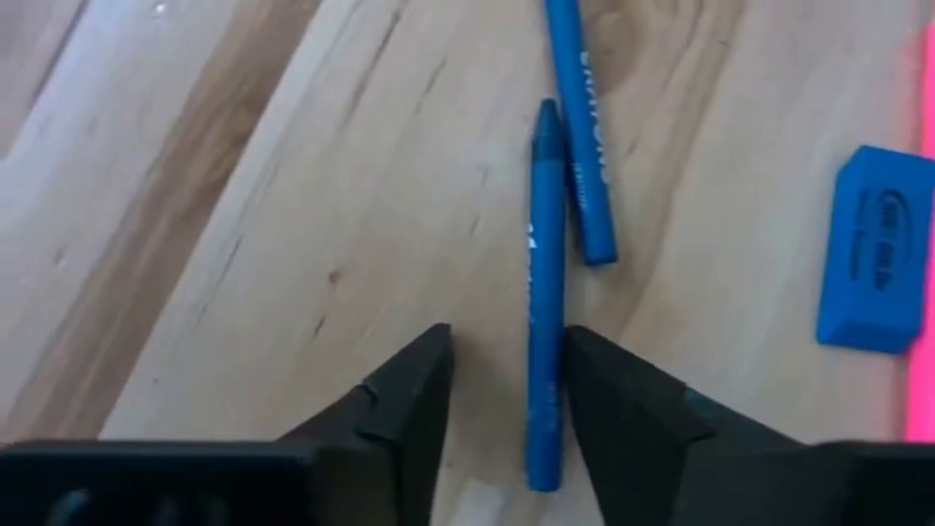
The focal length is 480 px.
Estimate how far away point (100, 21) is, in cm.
10.0
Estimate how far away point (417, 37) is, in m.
0.106
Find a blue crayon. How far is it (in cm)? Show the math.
Position in the image: (547, 180)
Opposite edges: (543, 491), (548, 100)
Size in pixels = √((548 − 543)² + (491 − 100)²) = 391 px
Real size ≈ 8.4 cm
Depth = focal length × real size ÷ size in pixels = 480 × 8.4 ÷ 391 = 10.3 cm
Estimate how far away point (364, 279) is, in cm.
10.4
